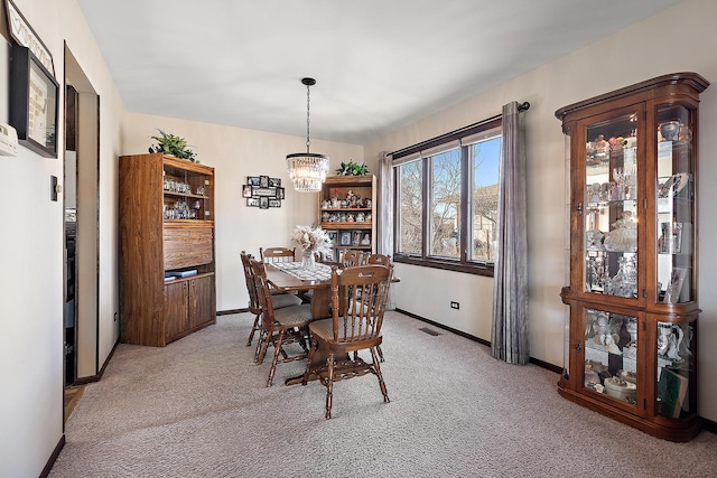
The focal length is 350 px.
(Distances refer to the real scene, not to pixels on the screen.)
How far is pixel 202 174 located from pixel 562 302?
4202 millimetres

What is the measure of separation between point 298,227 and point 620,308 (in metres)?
2.74

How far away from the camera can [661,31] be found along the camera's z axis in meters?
2.42

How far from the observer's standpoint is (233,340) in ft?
12.8

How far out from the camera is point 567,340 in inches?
106

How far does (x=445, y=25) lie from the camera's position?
2.59 m

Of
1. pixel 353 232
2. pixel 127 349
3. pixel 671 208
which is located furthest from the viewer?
pixel 353 232

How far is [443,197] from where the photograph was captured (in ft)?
15.3

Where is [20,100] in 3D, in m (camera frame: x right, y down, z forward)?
(-1.35, -0.55, 1.39)

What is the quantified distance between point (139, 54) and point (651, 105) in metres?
3.92

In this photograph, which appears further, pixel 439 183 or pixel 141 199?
pixel 439 183

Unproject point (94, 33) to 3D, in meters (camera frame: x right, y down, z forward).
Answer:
(-2.07, -1.61, 2.72)

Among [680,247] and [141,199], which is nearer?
[680,247]

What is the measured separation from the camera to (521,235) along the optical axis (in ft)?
10.8

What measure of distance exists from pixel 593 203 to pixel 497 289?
4.03 feet

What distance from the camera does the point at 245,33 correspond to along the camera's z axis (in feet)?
8.87

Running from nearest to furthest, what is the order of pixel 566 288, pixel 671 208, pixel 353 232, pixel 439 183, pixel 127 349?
1. pixel 671 208
2. pixel 566 288
3. pixel 127 349
4. pixel 439 183
5. pixel 353 232

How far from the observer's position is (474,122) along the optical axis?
155 inches

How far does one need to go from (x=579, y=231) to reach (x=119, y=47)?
3975 millimetres

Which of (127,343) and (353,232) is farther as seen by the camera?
(353,232)

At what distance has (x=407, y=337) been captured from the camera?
4.04 metres

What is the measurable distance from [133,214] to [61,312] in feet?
6.35

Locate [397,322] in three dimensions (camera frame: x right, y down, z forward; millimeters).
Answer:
(517, 1125, 4656)
